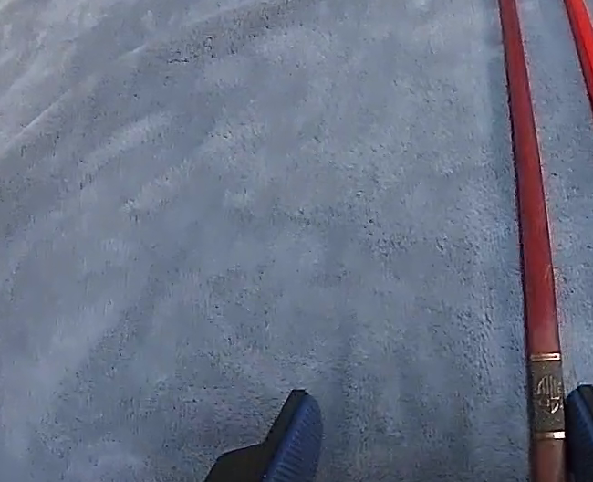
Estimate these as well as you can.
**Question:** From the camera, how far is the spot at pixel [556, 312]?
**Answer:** Depth: 12.3 cm.

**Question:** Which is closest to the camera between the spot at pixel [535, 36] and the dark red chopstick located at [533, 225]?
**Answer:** The dark red chopstick located at [533, 225] sits closer.

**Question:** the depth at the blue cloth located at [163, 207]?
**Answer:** 16.0 cm.

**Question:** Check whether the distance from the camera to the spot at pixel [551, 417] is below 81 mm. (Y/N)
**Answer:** N

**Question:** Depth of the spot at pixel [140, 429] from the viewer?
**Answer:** Around 13.0 cm.

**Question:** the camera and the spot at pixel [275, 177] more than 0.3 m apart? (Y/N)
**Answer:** N

